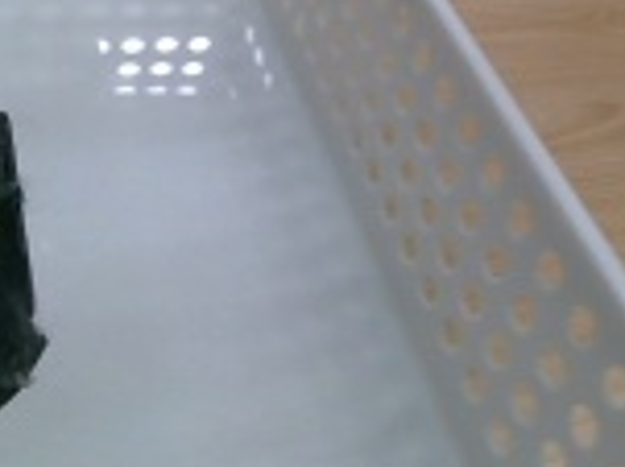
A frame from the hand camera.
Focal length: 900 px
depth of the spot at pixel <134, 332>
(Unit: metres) Somewhere near 0.247 metres.
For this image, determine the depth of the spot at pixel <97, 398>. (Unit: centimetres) Somewhere near 23.3 centimetres.
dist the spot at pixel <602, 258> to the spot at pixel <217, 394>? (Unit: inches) Best guess: 4.2 inches.
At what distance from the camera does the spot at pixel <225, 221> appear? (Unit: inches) The camera is 11.0 inches from the spot at pixel <225, 221>.
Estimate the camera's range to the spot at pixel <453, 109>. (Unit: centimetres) About 23.1 centimetres from the camera.
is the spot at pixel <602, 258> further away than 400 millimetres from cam no
